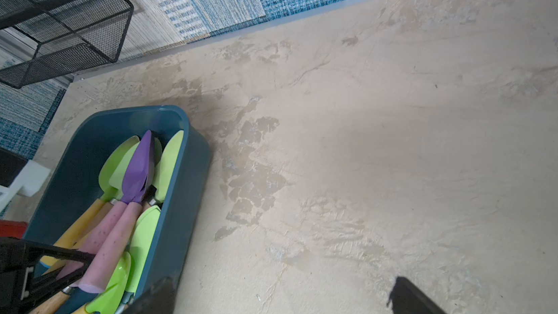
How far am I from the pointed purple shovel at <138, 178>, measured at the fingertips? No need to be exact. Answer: about 13 inches
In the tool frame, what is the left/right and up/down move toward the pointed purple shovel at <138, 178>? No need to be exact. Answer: left: 9 inches; down: 3 inches
